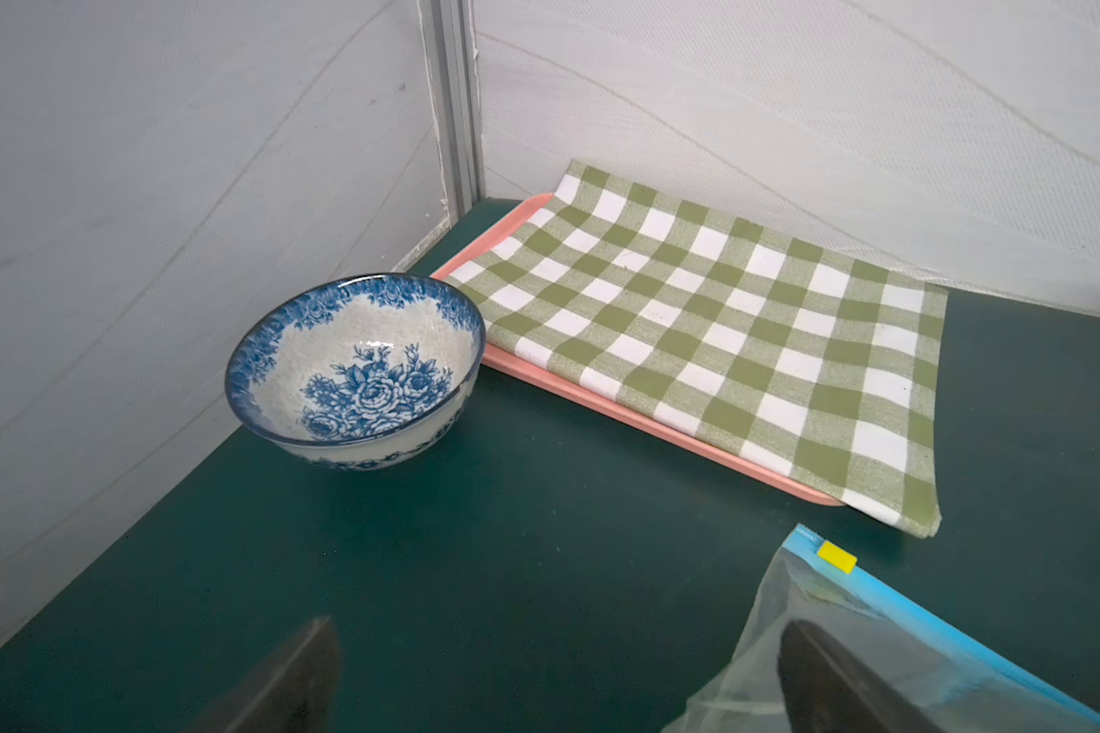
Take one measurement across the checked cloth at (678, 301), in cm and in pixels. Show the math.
Physical size: about 30.7 cm
Endpoints: (517, 230), (933, 414)
Size in the image = sqrt((933 - 517)^2 + (414 - 230)^2) = 455 px
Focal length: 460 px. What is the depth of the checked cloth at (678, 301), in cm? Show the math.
Distance = focal length * physical size / size in the image = 460 * 30.7 / 455 = 31.0 cm
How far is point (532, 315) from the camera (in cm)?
31.2
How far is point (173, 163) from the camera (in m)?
0.254
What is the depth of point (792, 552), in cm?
21.0
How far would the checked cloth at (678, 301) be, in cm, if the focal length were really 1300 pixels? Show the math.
Distance = focal length * physical size / size in the image = 1300 * 30.7 / 455 = 87.7 cm
